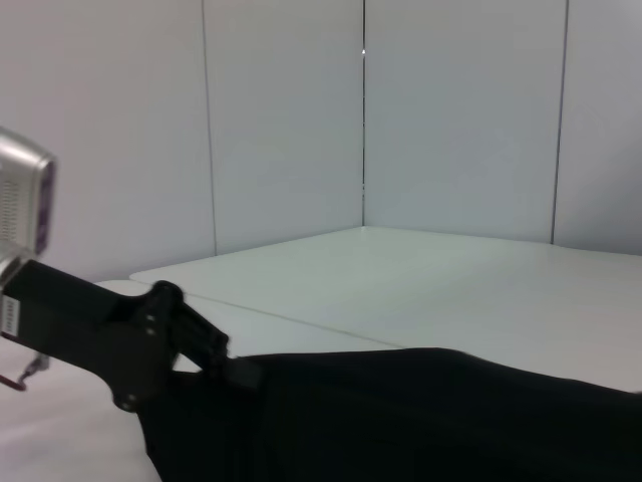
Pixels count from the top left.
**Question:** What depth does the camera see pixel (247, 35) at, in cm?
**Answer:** It's about 102.3 centimetres away.

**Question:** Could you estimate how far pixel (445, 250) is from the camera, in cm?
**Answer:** Pixel (445, 250) sits about 102.2 centimetres away.

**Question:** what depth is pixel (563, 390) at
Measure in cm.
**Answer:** Estimated at 42.8 centimetres.

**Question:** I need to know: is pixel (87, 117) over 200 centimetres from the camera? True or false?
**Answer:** False

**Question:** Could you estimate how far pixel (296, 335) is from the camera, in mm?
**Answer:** I'd estimate 603 millimetres.

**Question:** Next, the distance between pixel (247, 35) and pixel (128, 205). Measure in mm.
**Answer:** About 353 millimetres, straight-line.

